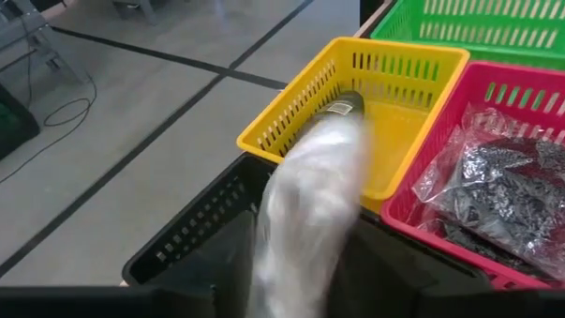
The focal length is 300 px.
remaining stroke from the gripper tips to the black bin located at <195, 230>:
78mm
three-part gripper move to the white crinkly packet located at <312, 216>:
2mm to the right, 13mm up, 18mm back
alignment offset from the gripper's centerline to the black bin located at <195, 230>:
61mm to the left, 49mm down
